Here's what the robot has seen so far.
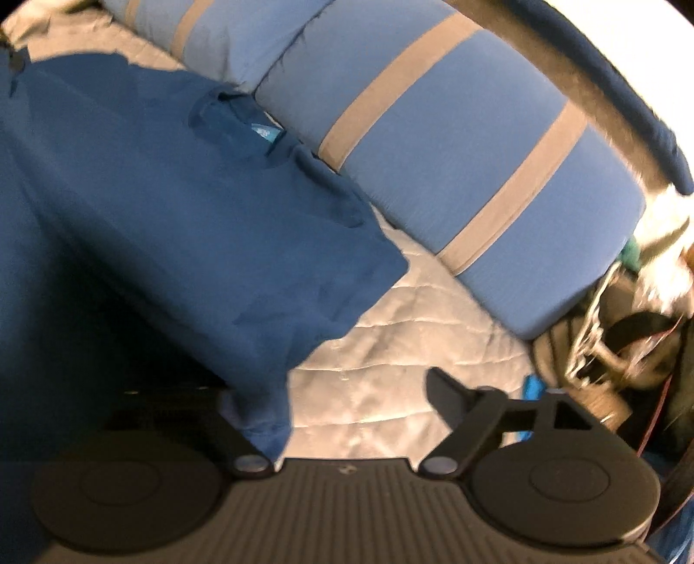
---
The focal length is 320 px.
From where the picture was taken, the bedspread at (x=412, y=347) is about 28.6 cm away.
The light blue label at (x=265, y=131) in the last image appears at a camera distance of 35.4 cm.
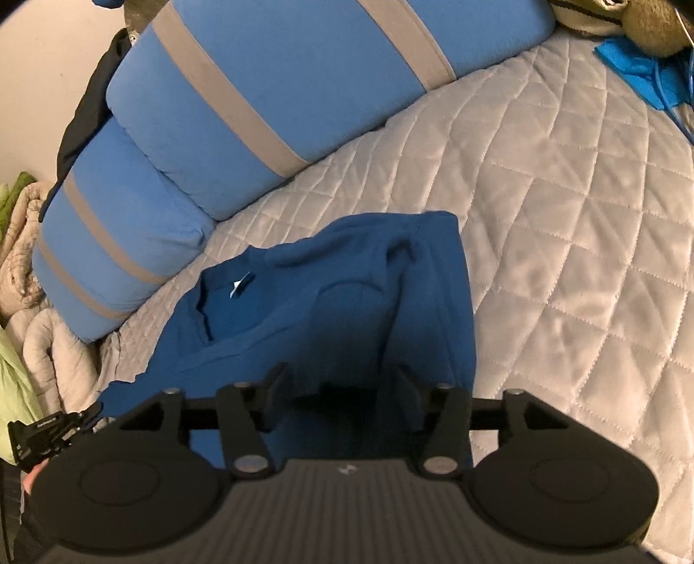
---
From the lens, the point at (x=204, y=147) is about 37.7 cm away.
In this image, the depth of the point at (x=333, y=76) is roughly 29.9 cm.
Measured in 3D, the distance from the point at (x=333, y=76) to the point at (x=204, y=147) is 19.9 cm.
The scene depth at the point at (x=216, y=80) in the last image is 30.6 cm.
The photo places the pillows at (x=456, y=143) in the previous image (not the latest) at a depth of 36.0 cm.
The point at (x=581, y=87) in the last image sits 19.2 cm from the camera.
